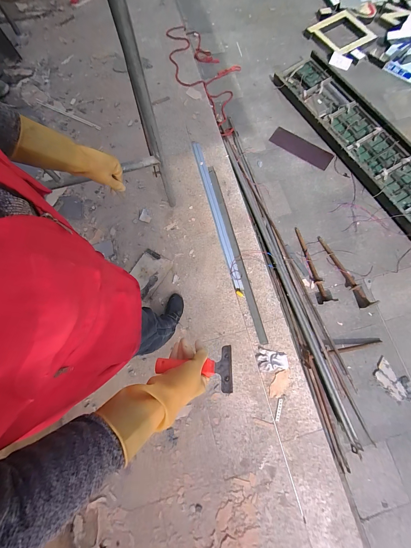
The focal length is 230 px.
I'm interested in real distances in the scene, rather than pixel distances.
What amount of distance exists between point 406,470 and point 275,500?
915mm

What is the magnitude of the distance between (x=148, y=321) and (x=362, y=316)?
1.502m

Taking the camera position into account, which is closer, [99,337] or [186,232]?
[99,337]

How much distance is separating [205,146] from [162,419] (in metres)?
1.769

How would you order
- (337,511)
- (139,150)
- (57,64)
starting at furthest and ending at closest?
1. (57,64)
2. (139,150)
3. (337,511)

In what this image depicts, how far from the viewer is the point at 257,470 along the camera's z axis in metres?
1.163

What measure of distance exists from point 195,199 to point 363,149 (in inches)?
57.32

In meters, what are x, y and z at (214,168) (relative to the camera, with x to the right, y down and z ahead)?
(0.064, -0.812, 1.632)

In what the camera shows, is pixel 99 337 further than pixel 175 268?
No

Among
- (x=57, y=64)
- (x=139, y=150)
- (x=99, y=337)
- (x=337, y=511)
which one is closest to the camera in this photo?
(x=99, y=337)

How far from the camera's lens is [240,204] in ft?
5.171

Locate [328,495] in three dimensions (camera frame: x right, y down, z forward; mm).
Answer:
(626, 1106, 1281)

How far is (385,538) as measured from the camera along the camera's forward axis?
139.8 centimetres

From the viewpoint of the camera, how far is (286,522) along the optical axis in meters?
1.139

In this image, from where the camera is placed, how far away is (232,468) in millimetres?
1162

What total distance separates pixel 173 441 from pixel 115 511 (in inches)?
14.37

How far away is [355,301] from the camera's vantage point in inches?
62.95

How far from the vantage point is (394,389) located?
1.507 m

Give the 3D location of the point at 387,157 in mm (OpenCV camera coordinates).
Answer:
(1415, -924, 1689)

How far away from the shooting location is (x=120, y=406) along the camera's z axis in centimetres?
35.2

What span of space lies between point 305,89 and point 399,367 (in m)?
2.267

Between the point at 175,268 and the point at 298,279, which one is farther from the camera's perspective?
the point at 298,279

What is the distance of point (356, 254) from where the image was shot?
5.468ft
